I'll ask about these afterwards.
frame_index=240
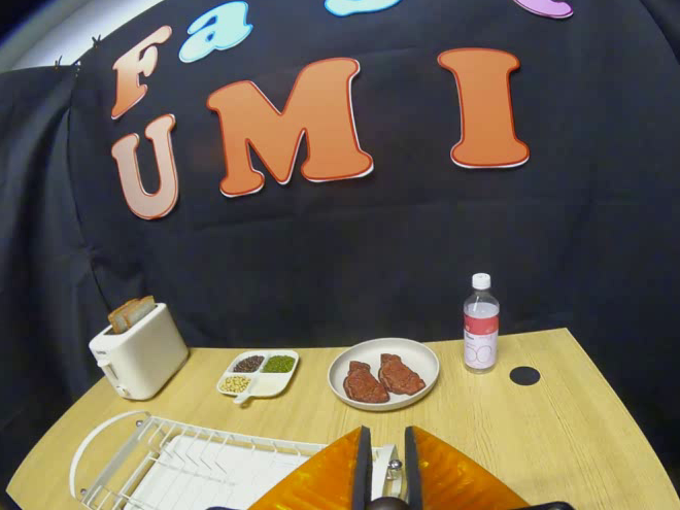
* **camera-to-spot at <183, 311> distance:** 90.1 centimeters
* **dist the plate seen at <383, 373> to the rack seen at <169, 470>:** 39.8 centimeters
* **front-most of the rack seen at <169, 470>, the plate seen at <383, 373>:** the rack
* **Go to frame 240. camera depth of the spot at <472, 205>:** 58.6 centimeters
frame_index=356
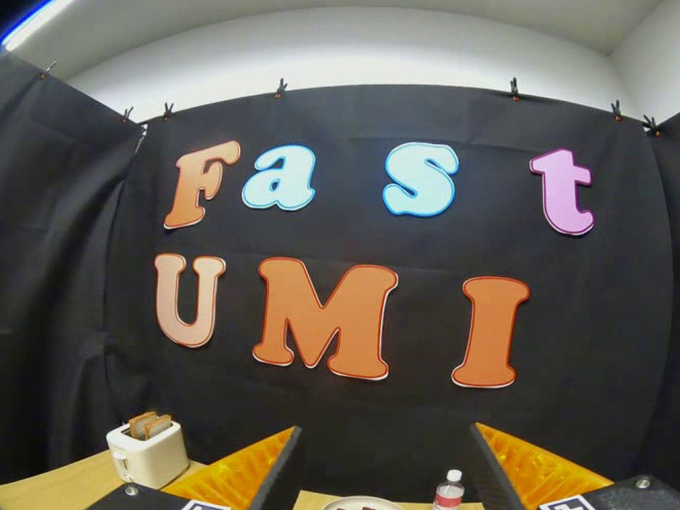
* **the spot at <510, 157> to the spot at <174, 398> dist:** 123.0 centimeters
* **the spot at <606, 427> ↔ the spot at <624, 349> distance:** 23.4 centimeters
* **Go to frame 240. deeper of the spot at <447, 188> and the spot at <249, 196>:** the spot at <249, 196>
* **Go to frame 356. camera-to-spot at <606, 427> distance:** 52.7 centimeters
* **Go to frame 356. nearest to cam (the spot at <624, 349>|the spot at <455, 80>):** the spot at <624, 349>
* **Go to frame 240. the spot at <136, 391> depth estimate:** 52.8 centimeters
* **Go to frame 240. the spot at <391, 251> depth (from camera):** 66.0 centimeters
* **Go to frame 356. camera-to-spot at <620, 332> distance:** 58.2 centimeters
